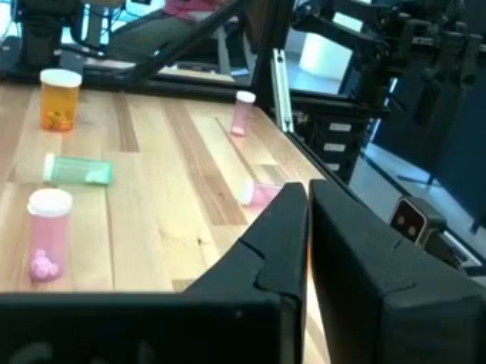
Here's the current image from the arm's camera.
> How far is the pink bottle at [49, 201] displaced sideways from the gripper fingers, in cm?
15.6 cm to the left
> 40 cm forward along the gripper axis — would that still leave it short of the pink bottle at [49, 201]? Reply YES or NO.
NO
